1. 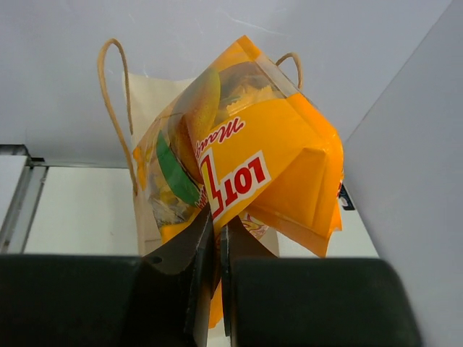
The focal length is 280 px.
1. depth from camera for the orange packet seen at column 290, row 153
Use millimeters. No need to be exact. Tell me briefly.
Maybe 98 millimeters.
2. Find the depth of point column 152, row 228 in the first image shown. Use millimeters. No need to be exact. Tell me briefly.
Its depth is about 174 millimeters.
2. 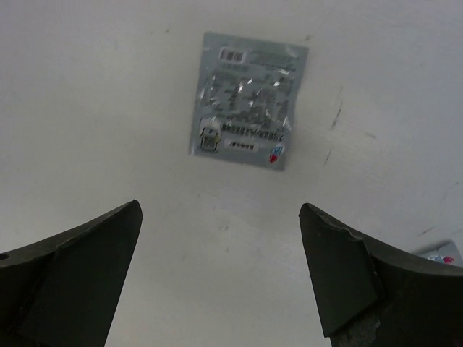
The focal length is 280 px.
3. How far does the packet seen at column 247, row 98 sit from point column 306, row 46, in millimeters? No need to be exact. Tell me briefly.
Around 63 millimeters.
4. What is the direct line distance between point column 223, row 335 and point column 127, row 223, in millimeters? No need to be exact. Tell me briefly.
It's about 224 millimeters.
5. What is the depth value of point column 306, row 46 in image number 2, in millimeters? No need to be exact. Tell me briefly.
The depth is 233 millimeters.
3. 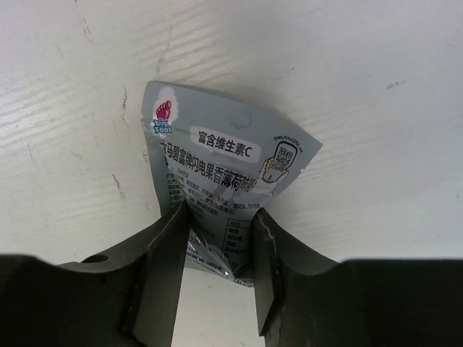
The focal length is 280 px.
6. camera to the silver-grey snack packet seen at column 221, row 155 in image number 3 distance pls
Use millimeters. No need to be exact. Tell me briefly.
Roughly 113 millimeters.
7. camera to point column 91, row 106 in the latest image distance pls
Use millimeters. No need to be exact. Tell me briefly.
I'd estimate 129 millimeters.
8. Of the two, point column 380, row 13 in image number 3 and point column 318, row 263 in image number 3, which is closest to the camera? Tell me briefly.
It looks like point column 318, row 263 in image number 3 is nearer.
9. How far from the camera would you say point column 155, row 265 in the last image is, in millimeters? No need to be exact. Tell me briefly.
Maybe 83 millimeters.
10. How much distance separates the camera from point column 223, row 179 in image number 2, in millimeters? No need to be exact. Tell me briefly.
It's roughly 267 millimeters from the lens.
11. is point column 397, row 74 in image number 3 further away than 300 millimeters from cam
Nope.
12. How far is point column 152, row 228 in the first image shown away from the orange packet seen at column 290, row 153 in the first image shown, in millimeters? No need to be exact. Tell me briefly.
About 110 millimeters.
